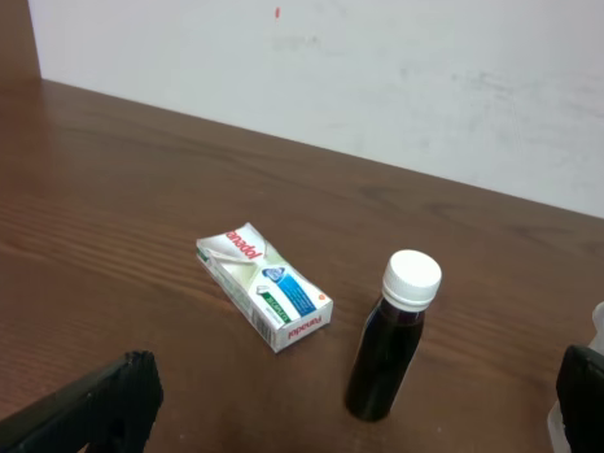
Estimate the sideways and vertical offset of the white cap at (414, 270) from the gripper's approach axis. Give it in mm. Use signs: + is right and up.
35, -50
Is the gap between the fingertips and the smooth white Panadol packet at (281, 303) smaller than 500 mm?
Yes.
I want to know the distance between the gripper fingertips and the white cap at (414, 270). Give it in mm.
133
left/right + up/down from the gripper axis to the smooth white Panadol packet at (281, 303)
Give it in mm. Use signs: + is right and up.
-47, -110
